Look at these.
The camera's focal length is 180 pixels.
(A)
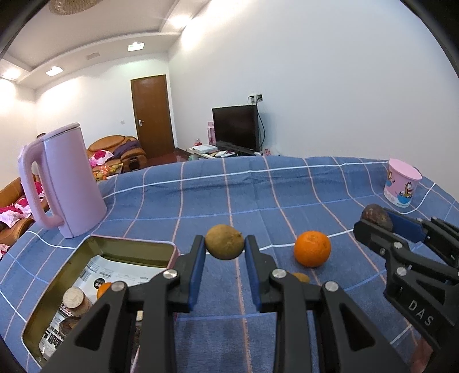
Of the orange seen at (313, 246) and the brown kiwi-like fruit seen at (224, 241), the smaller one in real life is the brown kiwi-like fruit.
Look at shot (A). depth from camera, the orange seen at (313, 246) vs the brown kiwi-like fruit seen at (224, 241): farther
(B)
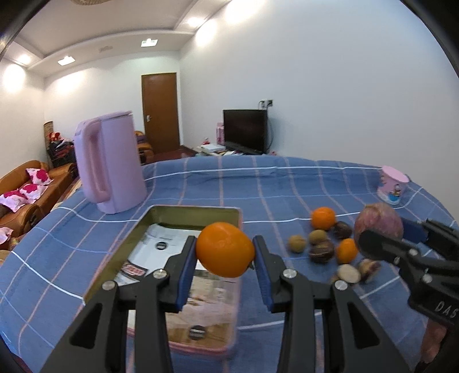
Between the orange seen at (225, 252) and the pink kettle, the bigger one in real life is the pink kettle.
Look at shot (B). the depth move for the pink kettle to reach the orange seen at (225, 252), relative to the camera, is closer
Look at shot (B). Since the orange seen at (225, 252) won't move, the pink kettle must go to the right in the image to meet it.
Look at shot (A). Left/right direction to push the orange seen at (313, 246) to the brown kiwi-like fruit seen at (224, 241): left.
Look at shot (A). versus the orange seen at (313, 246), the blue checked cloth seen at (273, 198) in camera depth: farther
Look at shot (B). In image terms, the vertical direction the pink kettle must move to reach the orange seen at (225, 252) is down.
